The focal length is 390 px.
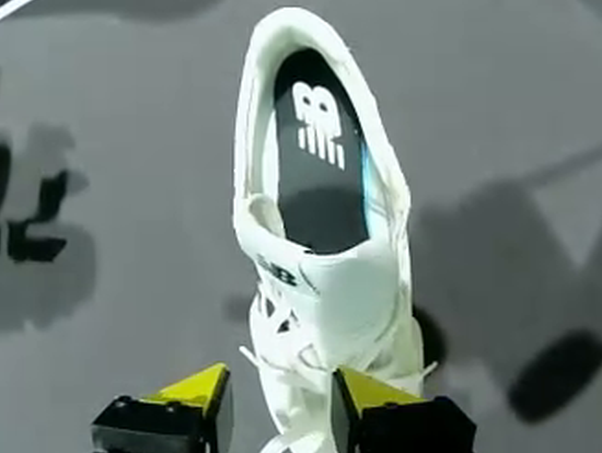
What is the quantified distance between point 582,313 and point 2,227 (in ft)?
1.784

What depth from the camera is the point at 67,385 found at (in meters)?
0.287

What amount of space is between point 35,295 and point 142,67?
0.781 ft

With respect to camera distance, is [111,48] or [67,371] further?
[111,48]

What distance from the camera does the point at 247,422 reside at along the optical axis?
0.267 meters

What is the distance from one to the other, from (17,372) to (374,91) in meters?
0.427

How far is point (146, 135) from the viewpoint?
1.017ft

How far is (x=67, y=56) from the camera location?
34.0 centimetres

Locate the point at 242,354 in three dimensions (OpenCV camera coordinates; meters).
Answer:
(-0.043, 0.094, 0.274)

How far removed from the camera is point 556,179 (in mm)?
263

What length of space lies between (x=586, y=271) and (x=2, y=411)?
575mm

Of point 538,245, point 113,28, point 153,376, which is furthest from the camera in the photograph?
point 113,28

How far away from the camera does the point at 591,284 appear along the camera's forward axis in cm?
24.8

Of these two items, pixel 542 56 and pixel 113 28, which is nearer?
pixel 542 56

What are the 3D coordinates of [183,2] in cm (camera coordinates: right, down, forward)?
(-11.7, -22.2, 32.8)

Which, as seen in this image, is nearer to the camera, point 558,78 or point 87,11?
point 558,78

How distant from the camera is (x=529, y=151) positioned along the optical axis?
10.58 inches

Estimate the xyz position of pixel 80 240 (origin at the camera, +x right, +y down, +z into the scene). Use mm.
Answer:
(-194, 12, 304)

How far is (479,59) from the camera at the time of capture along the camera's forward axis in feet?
0.932

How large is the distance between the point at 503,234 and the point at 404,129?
4.31 inches

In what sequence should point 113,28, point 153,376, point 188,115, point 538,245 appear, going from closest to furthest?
point 538,245 → point 153,376 → point 188,115 → point 113,28

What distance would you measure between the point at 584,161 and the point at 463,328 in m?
0.177

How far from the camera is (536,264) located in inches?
10.11
